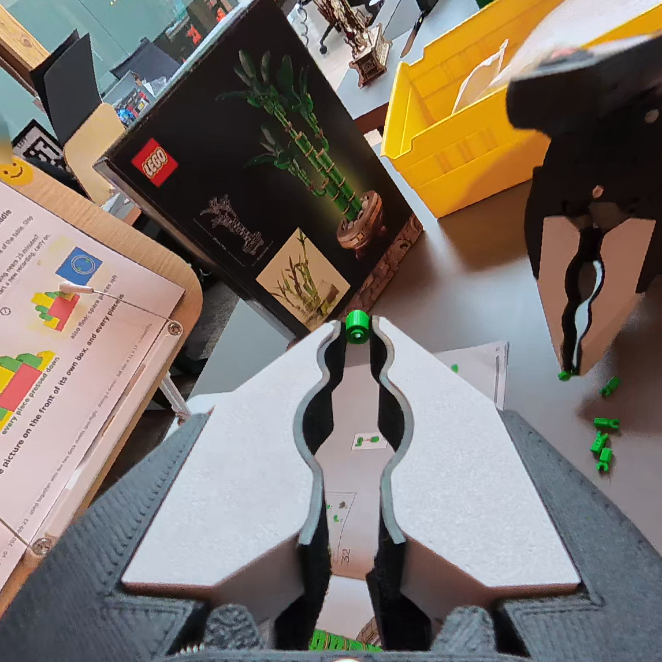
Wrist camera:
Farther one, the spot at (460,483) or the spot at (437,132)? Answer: The spot at (437,132).
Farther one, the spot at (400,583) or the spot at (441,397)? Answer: The spot at (441,397).
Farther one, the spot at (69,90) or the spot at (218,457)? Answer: The spot at (69,90).
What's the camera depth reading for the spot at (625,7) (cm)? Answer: 41 cm.
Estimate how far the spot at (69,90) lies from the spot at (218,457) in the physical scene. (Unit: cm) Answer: 190 cm.
